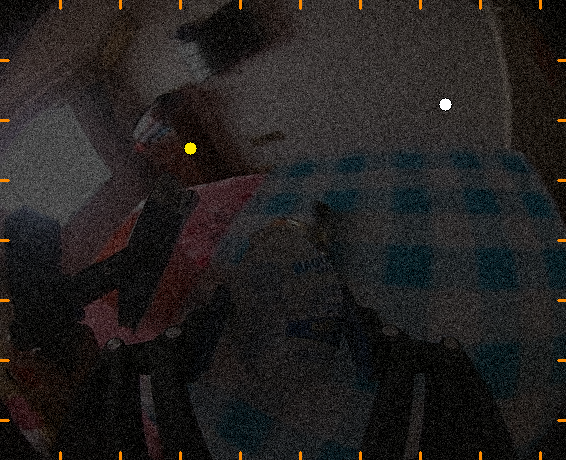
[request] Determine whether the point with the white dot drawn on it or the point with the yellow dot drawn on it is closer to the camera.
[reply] The nearer to the camera, of the point with the white dot drawn on it and the point with the yellow dot drawn on it, is the point with the white dot drawn on it.
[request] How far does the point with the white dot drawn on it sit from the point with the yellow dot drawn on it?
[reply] The distance of the point with the yellow dot drawn on it from the point with the white dot drawn on it is about 205.9 cm.
